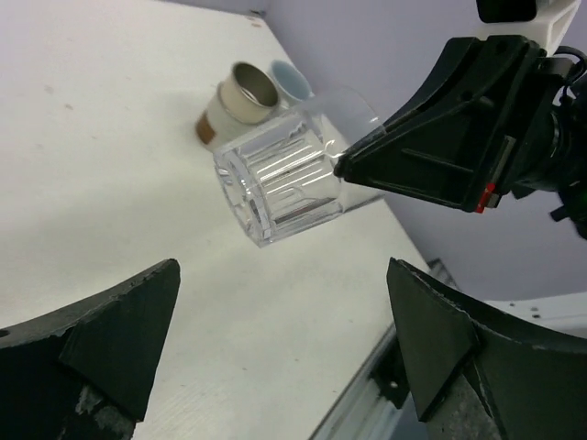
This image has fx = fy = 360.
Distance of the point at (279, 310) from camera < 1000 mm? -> Yes.
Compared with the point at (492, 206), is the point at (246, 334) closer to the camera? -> No.
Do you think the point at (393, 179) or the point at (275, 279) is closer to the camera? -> Looks like the point at (393, 179).
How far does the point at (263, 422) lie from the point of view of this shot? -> About 398 mm.
